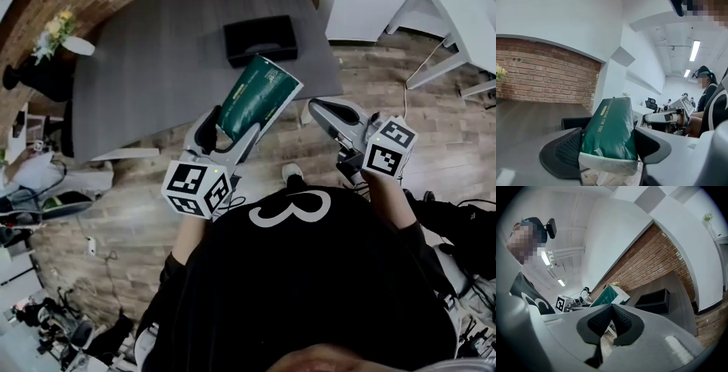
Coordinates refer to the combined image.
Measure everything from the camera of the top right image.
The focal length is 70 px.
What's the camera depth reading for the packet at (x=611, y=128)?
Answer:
0.08 m
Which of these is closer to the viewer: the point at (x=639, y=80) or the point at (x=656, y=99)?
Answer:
The point at (x=639, y=80)
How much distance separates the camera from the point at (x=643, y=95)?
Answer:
2.31 m
